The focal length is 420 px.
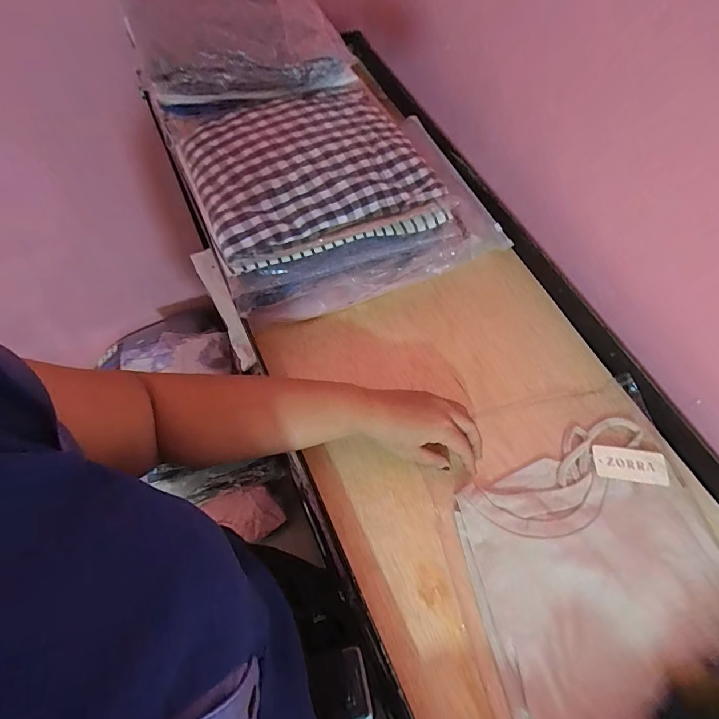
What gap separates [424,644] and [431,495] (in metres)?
0.132

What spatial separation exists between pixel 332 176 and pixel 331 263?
9.5 centimetres

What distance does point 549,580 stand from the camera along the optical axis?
40.0 centimetres

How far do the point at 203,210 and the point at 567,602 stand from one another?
0.542 m

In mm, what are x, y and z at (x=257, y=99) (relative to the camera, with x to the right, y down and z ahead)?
(-132, -336, 538)

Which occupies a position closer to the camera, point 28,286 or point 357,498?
point 357,498

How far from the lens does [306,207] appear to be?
1.506 feet

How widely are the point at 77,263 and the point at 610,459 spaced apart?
1.176 metres

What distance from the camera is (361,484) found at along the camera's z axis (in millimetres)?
445

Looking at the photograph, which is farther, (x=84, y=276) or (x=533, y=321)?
(x=84, y=276)

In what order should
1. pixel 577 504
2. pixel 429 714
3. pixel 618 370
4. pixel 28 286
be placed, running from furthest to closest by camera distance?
pixel 28 286, pixel 618 370, pixel 577 504, pixel 429 714

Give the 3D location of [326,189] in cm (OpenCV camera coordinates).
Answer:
(-3.7, -19.0, 46.5)

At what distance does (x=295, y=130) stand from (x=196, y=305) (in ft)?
2.932

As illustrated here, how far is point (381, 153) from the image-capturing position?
50.0cm

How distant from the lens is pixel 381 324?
1.757 ft

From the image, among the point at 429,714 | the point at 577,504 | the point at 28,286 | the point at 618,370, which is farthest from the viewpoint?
the point at 28,286

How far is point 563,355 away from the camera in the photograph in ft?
1.757

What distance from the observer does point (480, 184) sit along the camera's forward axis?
601 mm

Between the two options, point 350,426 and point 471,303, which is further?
point 471,303

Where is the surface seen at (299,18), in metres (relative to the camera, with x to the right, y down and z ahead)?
(-0.077, -0.436, 0.533)

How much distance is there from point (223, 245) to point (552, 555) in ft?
1.493

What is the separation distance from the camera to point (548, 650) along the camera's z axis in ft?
1.228

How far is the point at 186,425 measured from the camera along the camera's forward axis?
356 millimetres
